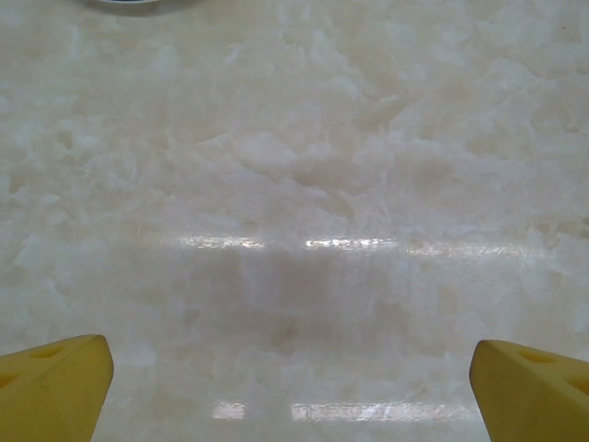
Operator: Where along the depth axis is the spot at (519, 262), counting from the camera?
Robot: 10.5 inches
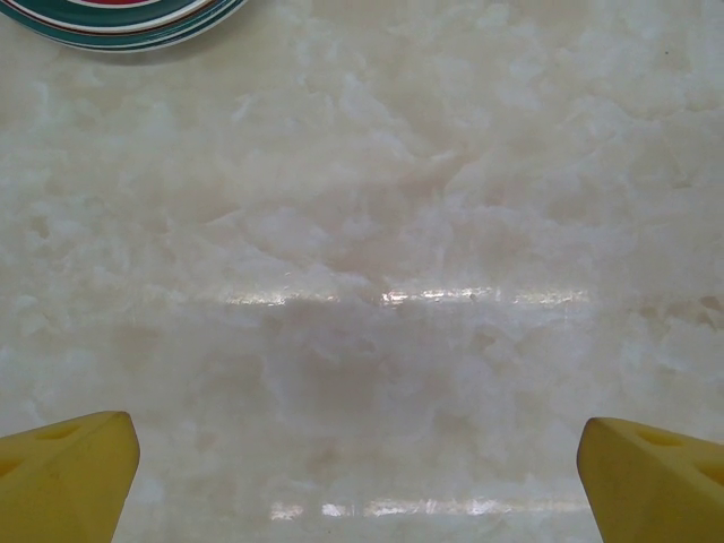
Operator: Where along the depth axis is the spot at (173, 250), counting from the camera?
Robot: 10.1 inches
